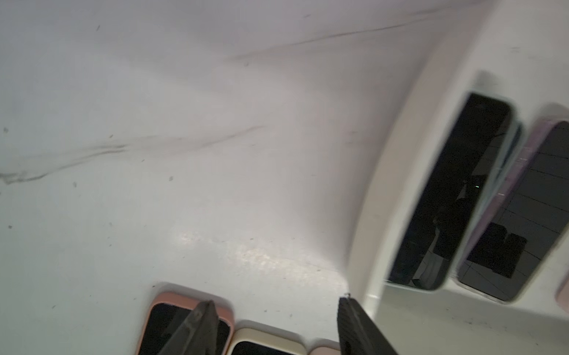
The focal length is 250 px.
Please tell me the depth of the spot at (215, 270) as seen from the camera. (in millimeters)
210 mm.

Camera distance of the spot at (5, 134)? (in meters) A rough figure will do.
0.16 m.

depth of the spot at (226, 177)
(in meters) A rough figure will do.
0.19 m.

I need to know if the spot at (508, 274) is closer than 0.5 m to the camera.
Yes.

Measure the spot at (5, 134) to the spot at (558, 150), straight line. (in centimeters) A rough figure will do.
42 cm.

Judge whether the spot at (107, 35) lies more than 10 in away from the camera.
No.

